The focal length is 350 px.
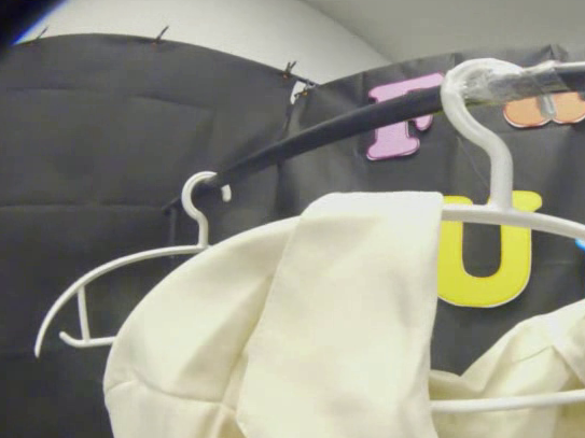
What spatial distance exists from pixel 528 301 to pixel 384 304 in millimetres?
714

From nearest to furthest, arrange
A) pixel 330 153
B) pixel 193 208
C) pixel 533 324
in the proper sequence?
pixel 533 324 < pixel 193 208 < pixel 330 153

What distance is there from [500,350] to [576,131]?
0.82 m

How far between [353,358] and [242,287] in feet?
0.21

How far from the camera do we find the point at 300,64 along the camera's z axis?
1.53 metres

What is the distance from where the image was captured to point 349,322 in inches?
4.35

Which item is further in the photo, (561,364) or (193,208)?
(193,208)

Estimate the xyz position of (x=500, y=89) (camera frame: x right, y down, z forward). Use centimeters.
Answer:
(9.5, -8.2, 14.2)

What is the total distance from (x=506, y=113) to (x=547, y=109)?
82.6 centimetres

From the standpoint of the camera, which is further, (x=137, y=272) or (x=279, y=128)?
(x=279, y=128)

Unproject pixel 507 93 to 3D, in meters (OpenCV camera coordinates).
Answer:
(0.099, -0.080, 0.141)

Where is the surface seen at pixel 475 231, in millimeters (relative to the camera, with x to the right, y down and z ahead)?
(441, 24, 753)

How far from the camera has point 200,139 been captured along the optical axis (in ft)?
3.85

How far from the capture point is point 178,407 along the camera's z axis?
0.12m

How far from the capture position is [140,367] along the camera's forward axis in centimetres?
14.3

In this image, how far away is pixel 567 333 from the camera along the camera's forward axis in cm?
13.0

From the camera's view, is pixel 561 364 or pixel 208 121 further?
pixel 208 121

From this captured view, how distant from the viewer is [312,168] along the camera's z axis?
1.20m

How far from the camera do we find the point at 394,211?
0.13 m

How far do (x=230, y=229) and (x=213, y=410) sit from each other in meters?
1.06

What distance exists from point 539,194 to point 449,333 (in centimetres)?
45.5

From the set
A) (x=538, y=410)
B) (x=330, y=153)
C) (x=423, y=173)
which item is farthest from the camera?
(x=330, y=153)

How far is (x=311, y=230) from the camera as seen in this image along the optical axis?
136mm
